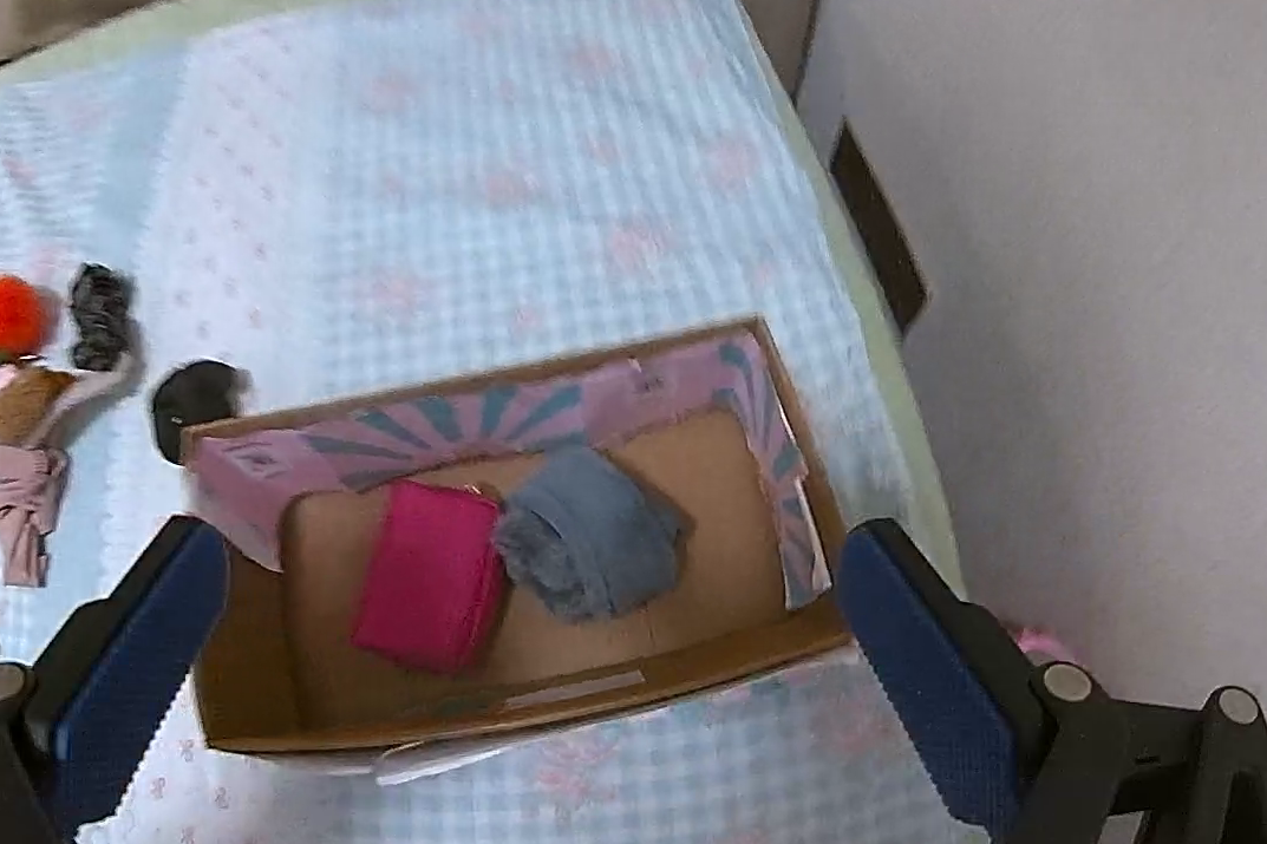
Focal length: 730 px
Operator: Which horizontal direction in the frame leads the magenta folded cloth located at (x=426, y=576) to the orange plush fruit located at (x=7, y=311)?
Robot: left
Operator: Which way along the image's horizontal axis does the orange plush fruit located at (x=7, y=311) need to go to meet the open cardboard box located at (x=808, y=641)? Reply with left or right.
Robot: right
Operator: The dark speckled sock stays where it is. Does the grey rolled cloth located at (x=589, y=547) need to be moved left or right to reach it?
Robot: left
Operator: Is the width of the magenta folded cloth located at (x=426, y=576) shorter than 4cm?
Robot: no
Operator: Hey, in this wrist-cam shot, is the open cardboard box located at (x=808, y=641) down or up from the orange plush fruit located at (x=7, y=311)?
Robot: down
